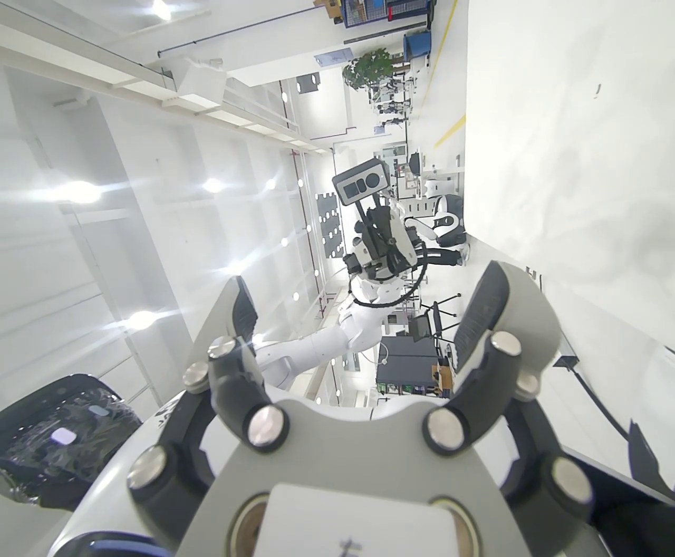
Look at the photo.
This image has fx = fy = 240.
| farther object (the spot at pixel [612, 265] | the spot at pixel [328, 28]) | The spot at pixel [328, 28] |
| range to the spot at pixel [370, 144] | 6.95 metres |
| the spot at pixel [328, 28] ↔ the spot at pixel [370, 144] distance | 3.31 metres |
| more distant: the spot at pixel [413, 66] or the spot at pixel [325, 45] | The spot at pixel [413, 66] |
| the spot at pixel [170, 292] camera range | 4.48 metres |
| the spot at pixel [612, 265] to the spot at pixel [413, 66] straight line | 5.66 metres |
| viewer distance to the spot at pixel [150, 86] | 3.94 metres |
